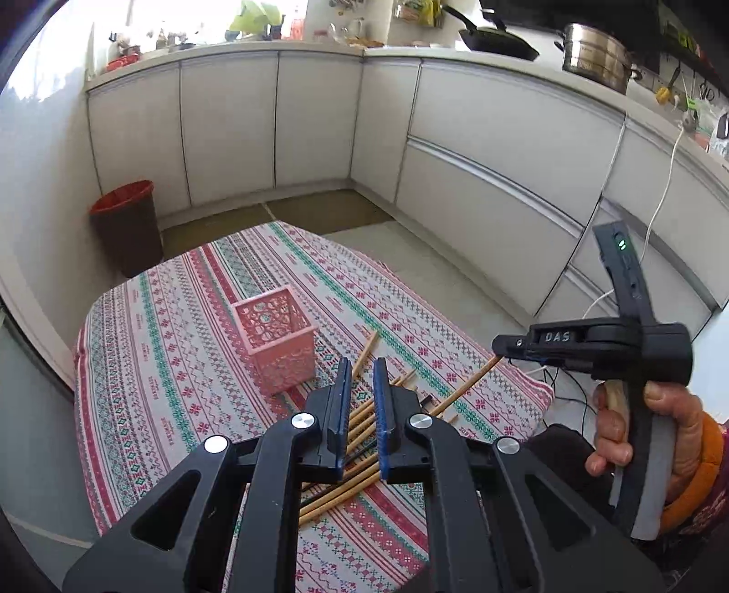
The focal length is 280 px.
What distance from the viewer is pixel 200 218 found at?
1091 millimetres

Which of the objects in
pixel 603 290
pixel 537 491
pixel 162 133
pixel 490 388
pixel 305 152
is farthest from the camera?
pixel 305 152

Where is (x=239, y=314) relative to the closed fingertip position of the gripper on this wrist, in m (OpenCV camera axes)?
(-0.140, -0.016, 0.162)

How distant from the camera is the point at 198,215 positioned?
3.530ft

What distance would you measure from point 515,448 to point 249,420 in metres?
0.308

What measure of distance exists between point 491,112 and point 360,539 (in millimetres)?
973

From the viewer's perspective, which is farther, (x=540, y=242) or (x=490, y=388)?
(x=540, y=242)

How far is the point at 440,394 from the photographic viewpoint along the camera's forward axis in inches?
13.90

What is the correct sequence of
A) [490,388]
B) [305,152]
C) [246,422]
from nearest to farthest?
[246,422]
[490,388]
[305,152]

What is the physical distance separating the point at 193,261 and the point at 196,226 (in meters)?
0.740

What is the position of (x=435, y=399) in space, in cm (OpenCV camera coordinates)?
(9.3, 13.4, 34.7)

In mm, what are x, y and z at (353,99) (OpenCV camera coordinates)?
(-54, -933, 1085)

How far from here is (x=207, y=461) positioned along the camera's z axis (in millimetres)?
56

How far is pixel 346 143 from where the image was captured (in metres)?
1.246

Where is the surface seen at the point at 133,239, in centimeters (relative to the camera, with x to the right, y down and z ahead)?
(-80.2, -20.2, 71.2)

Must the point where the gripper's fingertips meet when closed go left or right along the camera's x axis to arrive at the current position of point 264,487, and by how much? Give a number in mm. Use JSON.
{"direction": "left", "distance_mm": 23}

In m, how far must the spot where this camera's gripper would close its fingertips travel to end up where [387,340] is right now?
0.285

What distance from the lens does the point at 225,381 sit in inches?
12.83

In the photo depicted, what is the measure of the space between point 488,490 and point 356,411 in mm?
272

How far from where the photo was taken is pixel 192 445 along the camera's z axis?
252mm

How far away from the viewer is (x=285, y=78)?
2.836ft

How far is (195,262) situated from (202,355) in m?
0.222

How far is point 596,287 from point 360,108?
1.217 m

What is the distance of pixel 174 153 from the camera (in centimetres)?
82.1

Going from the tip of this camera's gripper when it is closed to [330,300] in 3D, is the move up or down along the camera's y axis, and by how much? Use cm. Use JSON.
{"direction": "up", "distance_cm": 3.0}

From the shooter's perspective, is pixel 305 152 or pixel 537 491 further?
pixel 305 152
